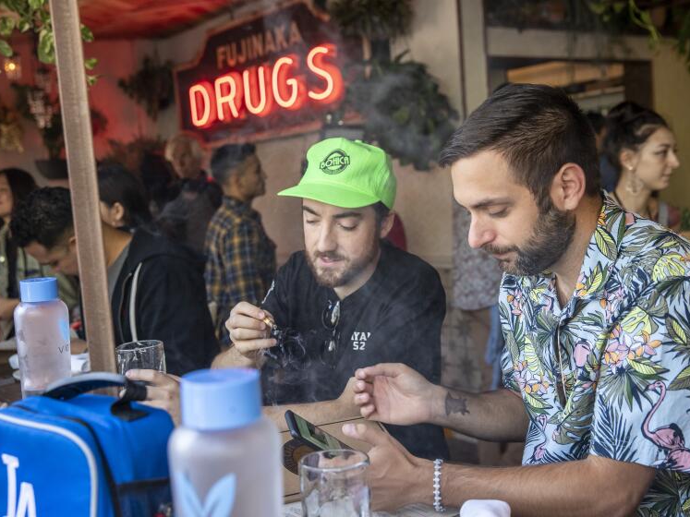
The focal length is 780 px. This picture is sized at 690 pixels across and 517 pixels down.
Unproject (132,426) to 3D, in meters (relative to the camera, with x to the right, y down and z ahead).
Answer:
(-0.26, 0.21, 0.96)

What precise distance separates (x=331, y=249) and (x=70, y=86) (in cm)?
73

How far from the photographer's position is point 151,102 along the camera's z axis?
2.23 m

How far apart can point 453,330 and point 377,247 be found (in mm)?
730

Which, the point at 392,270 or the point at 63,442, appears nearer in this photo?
the point at 63,442

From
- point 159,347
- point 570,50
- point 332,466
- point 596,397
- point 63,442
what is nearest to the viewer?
point 63,442

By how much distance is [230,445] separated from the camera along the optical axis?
754 millimetres

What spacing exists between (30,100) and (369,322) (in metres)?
1.96

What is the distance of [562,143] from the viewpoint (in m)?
1.62

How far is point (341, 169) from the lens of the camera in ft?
6.34

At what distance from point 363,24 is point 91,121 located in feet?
3.04

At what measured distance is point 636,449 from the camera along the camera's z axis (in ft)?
4.56

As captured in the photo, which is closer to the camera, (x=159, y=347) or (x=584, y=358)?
(x=584, y=358)

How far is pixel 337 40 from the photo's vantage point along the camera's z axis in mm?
2336

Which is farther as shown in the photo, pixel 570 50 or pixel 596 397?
pixel 570 50

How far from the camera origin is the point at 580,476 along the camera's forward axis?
145cm

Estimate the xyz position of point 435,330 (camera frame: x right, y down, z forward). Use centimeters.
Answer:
(24, 19, 209)

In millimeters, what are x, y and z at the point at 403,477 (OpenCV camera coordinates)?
(106, 400, 1427)

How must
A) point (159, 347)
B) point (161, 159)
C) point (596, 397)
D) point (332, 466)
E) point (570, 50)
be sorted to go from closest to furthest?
point (332, 466) < point (596, 397) < point (159, 347) < point (161, 159) < point (570, 50)

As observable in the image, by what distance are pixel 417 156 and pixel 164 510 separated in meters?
1.60

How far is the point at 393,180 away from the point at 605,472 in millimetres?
959

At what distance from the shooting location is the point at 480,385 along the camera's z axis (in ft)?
9.52

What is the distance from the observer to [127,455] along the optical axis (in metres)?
0.94
